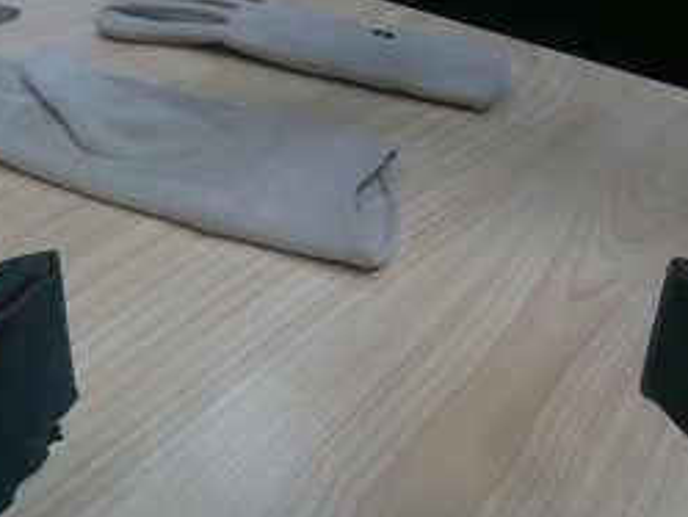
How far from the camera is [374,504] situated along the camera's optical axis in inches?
5.42

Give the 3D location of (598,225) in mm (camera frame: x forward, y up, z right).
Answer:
(245, 13, 100)

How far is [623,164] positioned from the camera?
0.946ft

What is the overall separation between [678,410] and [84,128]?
8.80 inches

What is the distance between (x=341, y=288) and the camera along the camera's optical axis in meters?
0.20

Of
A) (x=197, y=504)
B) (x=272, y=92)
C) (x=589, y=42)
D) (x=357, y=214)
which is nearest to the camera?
(x=197, y=504)

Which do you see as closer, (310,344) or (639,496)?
(639,496)

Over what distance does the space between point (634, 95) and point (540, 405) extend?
258 mm

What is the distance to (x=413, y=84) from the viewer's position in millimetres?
321

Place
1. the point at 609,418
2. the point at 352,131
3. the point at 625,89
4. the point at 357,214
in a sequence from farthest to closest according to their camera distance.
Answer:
the point at 625,89
the point at 352,131
the point at 357,214
the point at 609,418

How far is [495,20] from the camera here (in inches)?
18.89

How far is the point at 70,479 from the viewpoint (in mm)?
132

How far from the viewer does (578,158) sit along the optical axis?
289 millimetres

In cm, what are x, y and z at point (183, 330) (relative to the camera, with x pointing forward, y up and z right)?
(17.3, -2.1, -4.7)

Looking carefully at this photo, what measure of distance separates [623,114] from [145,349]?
0.29 meters

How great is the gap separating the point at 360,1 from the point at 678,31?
0.22 meters

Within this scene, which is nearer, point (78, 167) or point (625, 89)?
point (78, 167)

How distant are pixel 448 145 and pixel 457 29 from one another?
0.592 ft

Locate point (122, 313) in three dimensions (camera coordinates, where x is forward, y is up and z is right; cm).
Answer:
(17.5, -1.7, -6.6)

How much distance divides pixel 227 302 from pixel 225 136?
0.312ft

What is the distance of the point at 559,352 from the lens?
7.32 inches

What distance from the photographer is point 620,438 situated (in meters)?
0.16

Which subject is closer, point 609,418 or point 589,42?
point 609,418
